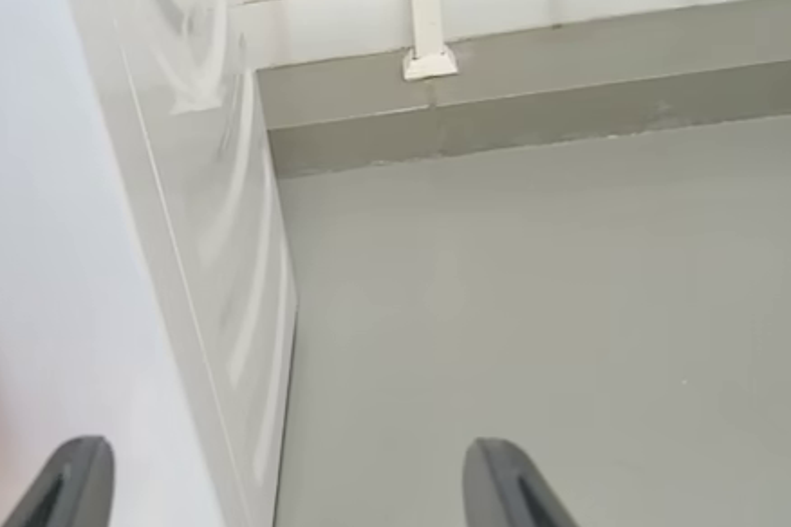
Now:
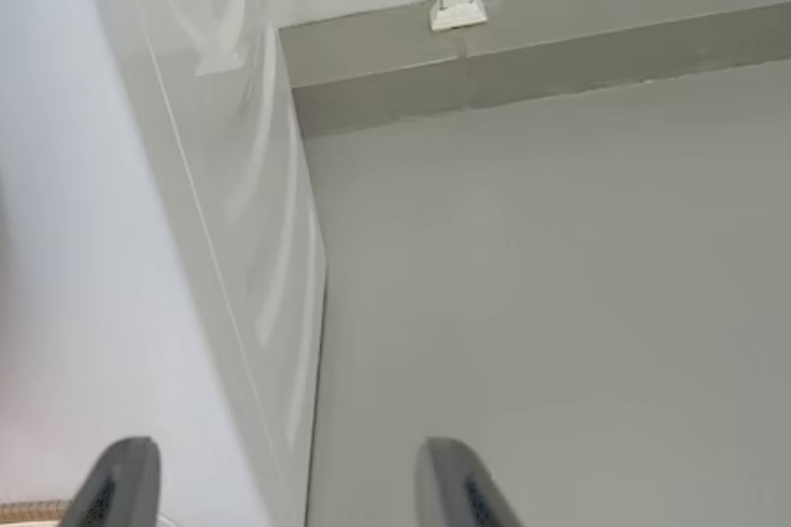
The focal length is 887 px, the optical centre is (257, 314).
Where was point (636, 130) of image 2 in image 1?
[599, 183]
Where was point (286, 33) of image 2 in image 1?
[263, 75]
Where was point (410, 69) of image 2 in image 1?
[383, 116]
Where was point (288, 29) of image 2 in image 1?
[265, 71]
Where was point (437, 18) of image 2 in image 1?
[410, 68]
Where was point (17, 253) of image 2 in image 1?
out of view
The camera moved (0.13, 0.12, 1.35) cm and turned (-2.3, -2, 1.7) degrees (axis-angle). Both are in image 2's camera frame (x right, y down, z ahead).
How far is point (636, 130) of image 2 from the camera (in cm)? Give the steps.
Match in image 1: (599, 183)
Lens distortion: small
Without the rotation = (599, 183) rotated by (2.3, 2, -1.7) degrees = (633, 133)
Shift in x = 633 - 636 = -3 px, too small to triangulate
Estimated depth ≈ 100.3 cm
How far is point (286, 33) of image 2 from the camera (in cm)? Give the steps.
Match in image 1: (263, 75)
Lens distortion: small
Without the rotation = (263, 75) rotated by (2.3, 2, -1.7) degrees = (287, 36)
Shift in y = 36 - 33 = 3 px, too small to triangulate
Estimated depth ≈ 126.7 cm
